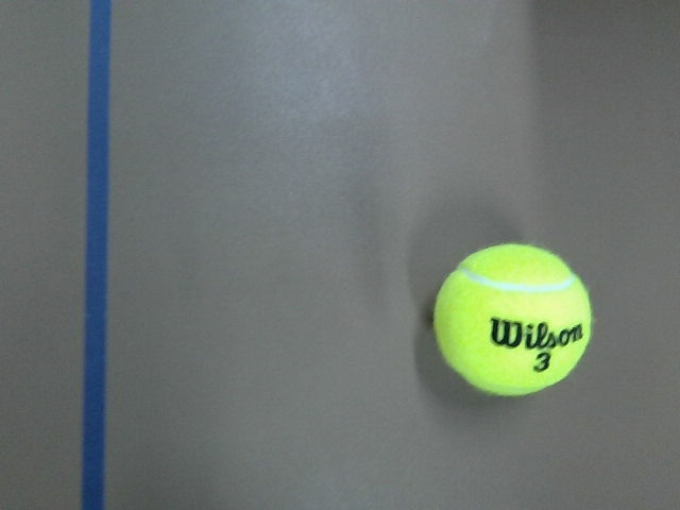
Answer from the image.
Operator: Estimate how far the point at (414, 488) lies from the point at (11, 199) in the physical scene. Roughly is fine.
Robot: approx. 25 cm
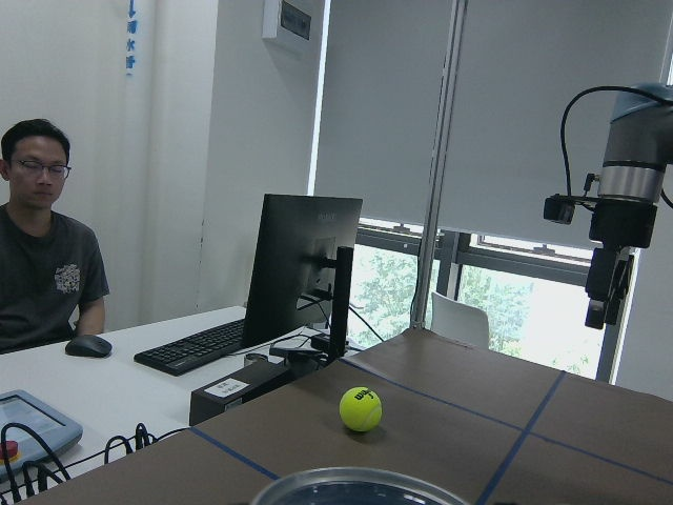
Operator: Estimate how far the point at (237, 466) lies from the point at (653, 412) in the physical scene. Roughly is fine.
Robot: approx. 83 cm
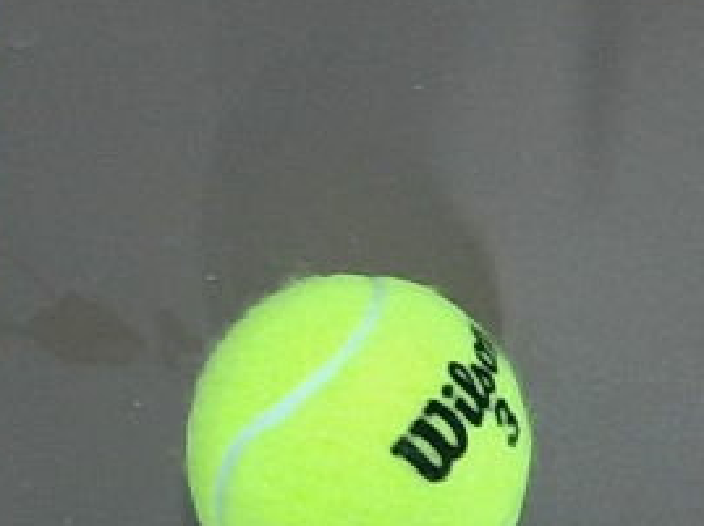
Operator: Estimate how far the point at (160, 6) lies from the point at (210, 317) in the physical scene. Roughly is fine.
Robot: approx. 7 cm
